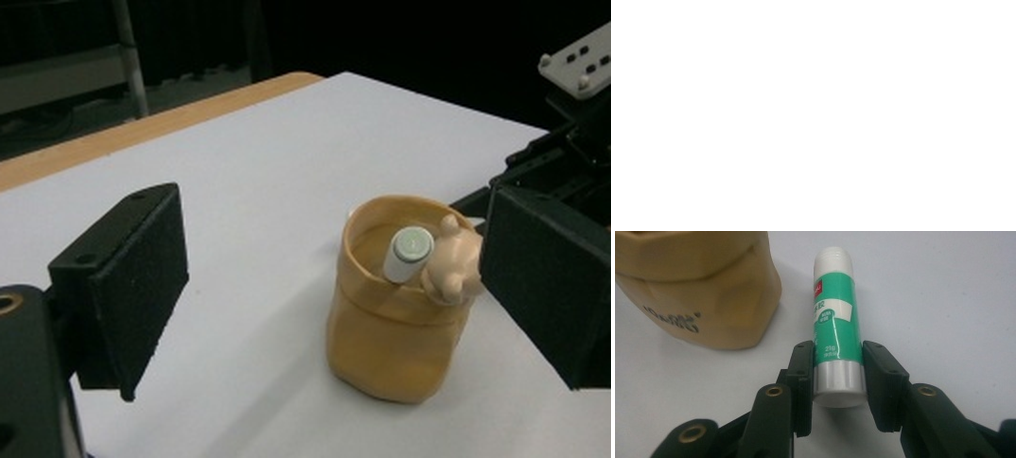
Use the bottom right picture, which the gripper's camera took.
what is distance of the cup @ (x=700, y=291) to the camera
8.9 cm
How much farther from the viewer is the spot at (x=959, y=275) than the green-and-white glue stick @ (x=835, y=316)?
7.3 cm
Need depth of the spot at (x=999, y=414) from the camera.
10.8 cm
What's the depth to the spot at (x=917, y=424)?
5.9 cm
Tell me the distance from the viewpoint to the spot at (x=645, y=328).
14.5 cm
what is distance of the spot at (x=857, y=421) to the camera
10.9 cm
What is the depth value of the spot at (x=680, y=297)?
9.0 cm
